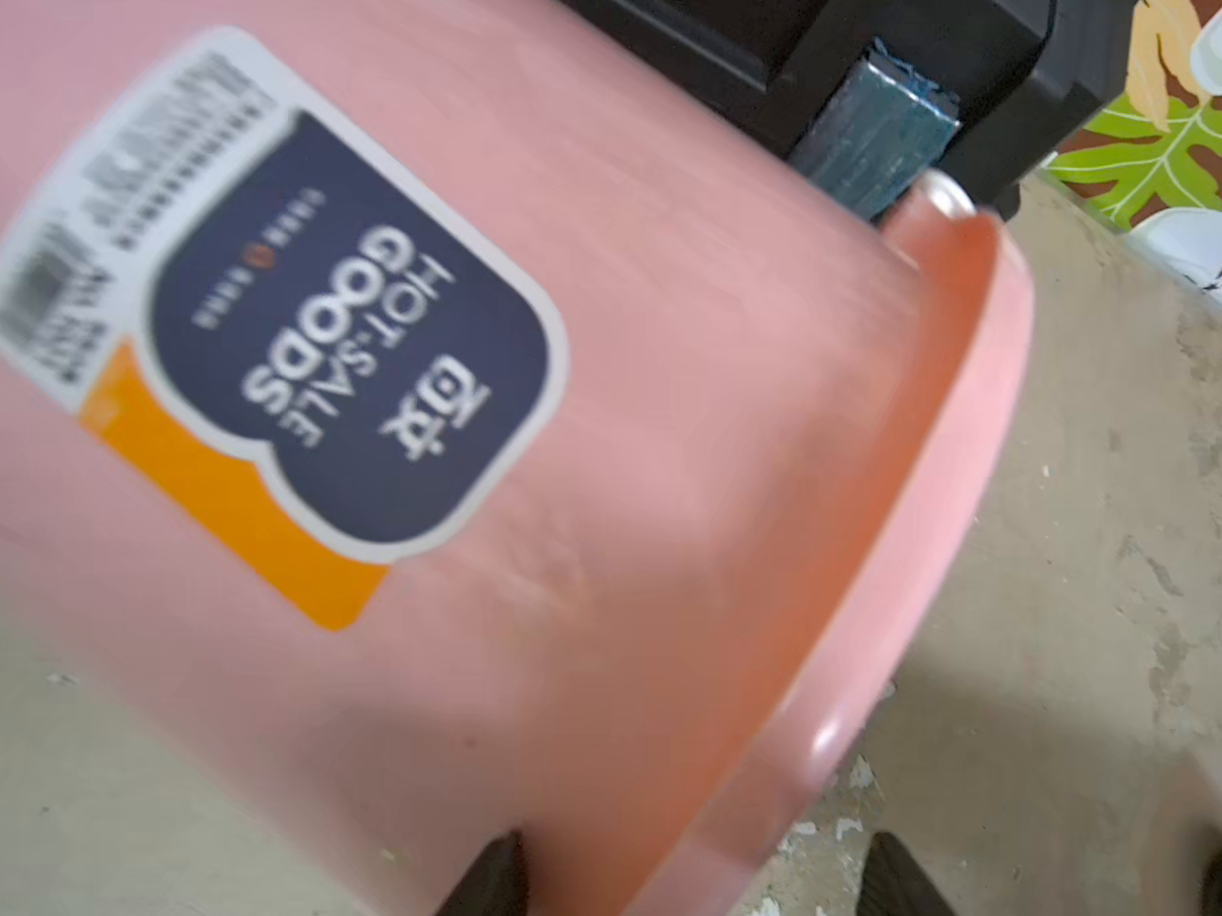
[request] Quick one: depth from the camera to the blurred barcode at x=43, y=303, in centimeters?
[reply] approximately 8.9 cm
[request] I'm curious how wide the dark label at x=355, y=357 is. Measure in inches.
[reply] approximately 2.7 in
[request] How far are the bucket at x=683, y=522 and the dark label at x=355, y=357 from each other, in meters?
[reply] approximately 0.048 m
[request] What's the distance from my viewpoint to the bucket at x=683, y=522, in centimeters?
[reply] approximately 8.9 cm
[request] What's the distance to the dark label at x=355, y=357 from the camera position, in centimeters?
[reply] approximately 8.9 cm
